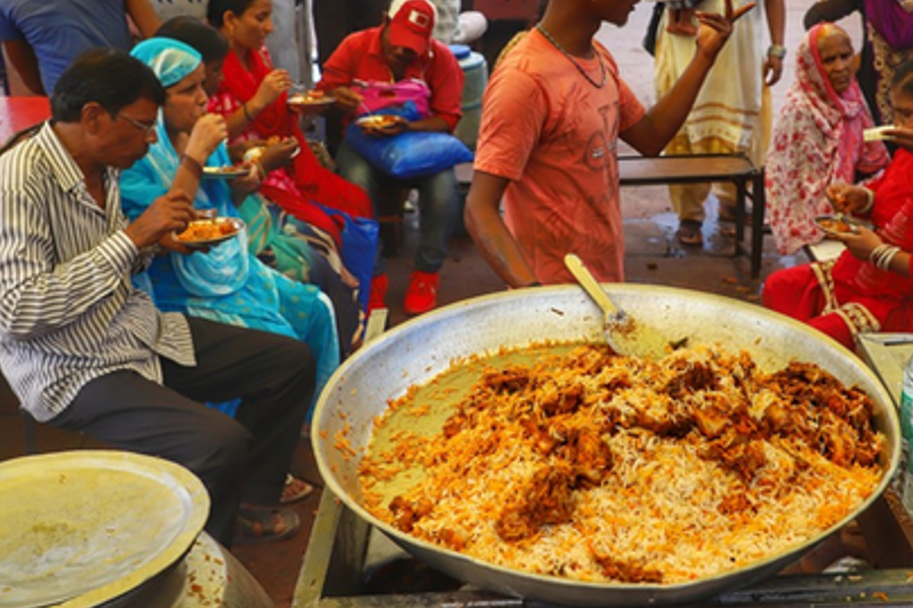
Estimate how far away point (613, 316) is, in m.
2.07
